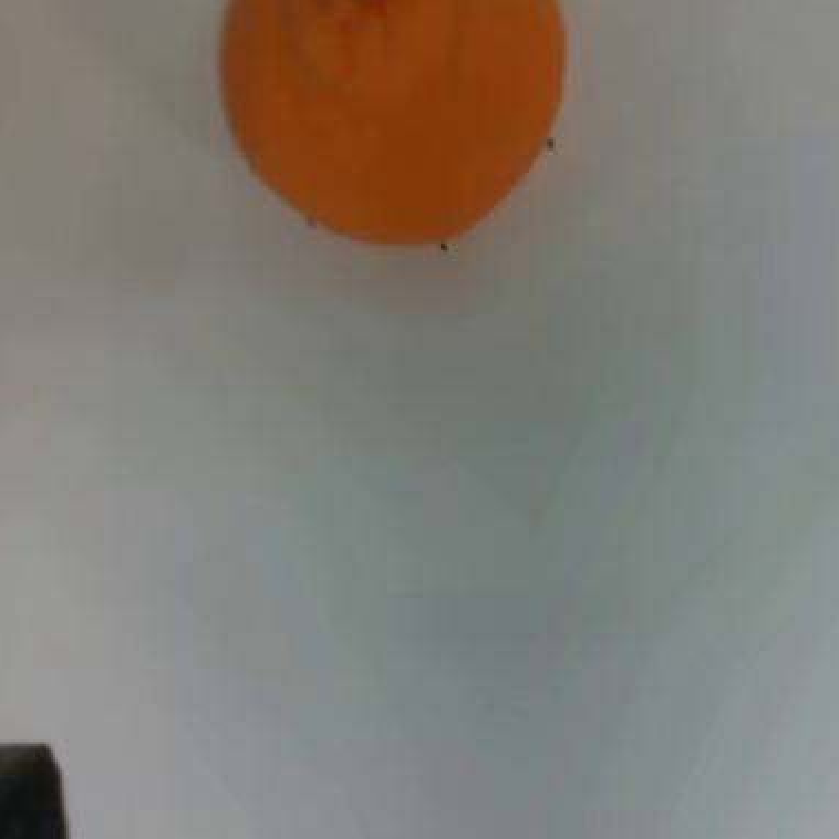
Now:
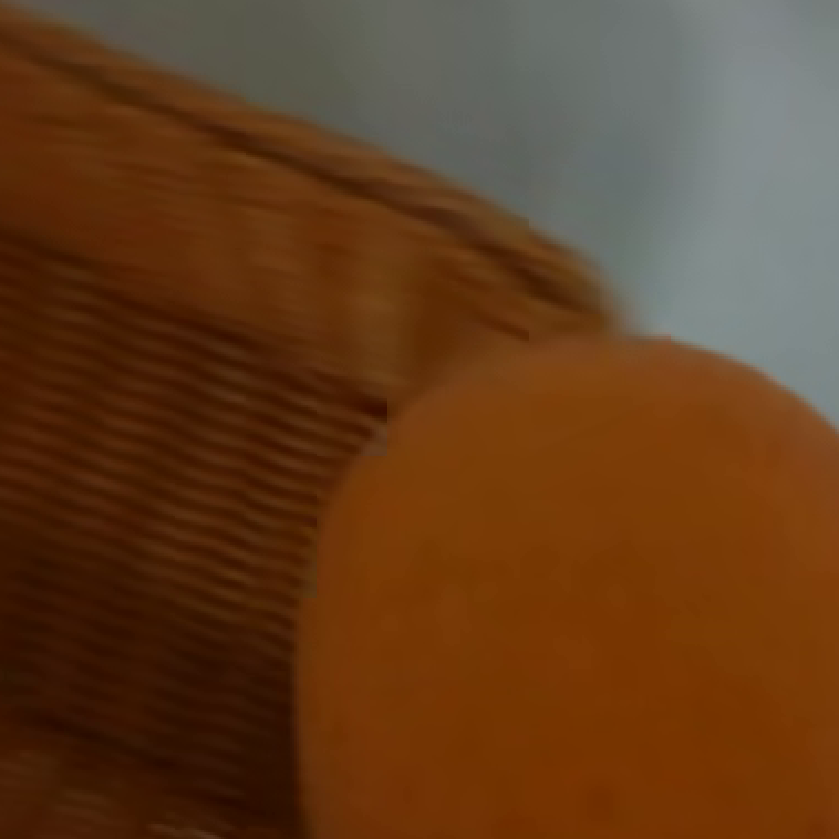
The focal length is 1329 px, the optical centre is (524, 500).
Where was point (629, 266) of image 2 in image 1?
out of view
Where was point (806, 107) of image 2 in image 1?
out of view
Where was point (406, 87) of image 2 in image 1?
out of view
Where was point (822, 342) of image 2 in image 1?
out of view
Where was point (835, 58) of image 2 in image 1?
out of view
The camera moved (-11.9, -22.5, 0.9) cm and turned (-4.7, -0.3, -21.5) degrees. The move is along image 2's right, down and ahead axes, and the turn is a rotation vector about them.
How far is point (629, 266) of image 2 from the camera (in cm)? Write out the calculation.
Same point in image 1: out of view, so can't triangulate
Depth by eye ≈ 35.0 cm
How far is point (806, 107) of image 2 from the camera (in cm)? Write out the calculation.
Same point in image 1: out of view, so can't triangulate
Depth by eye ≈ 34.7 cm
